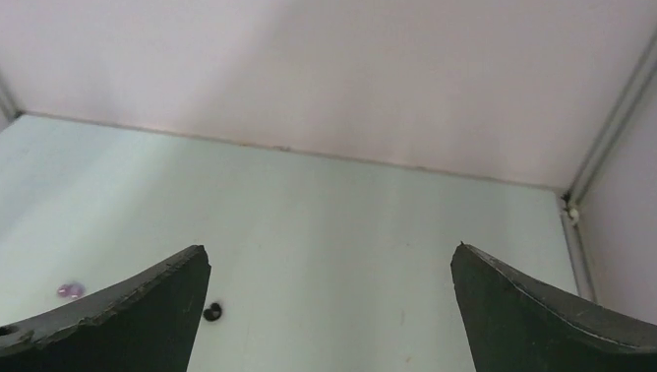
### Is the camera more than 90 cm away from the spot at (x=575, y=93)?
no

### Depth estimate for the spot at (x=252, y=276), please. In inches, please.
approx. 24.2 in

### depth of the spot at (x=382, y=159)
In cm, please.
approx. 81.8 cm

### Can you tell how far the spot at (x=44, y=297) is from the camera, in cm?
approx. 58.3 cm

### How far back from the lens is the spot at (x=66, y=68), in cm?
approx. 84.8 cm

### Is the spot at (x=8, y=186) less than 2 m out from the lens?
yes

